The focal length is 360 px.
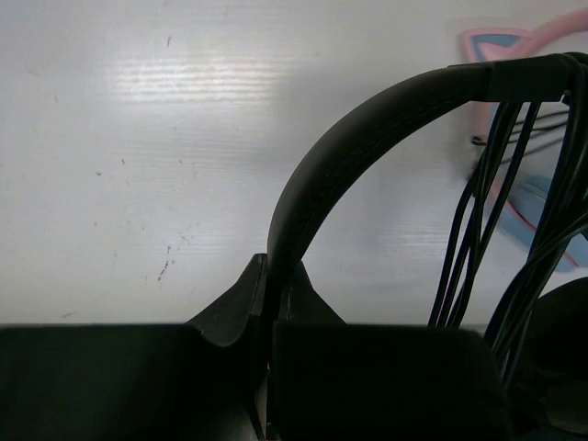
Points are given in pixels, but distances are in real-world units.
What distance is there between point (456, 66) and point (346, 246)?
26.1cm

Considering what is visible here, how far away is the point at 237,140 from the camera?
0.316 m

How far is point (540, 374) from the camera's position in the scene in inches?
5.84

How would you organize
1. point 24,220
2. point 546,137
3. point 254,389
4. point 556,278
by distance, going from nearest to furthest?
point 254,389
point 546,137
point 24,220
point 556,278

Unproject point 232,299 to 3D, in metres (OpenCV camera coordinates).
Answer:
(-0.017, 0.020, 0.098)

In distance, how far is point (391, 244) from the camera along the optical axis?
35.2 centimetres

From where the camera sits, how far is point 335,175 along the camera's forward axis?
10.0 centimetres

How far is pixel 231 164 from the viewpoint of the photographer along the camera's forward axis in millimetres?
323

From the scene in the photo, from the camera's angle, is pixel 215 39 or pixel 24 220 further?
pixel 24 220

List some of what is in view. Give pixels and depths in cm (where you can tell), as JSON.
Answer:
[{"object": "headband", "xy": [367, 138], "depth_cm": 9.8}, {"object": "cable strands", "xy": [478, 211]}]

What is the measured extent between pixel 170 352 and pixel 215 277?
0.333 metres

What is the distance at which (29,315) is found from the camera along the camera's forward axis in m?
0.372

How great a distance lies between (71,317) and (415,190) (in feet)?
1.219

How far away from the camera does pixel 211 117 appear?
0.309 m

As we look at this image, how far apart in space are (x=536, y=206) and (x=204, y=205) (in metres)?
0.288

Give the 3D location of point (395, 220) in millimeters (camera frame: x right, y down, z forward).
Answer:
(96, -3, 343)

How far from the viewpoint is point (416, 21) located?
0.286 meters
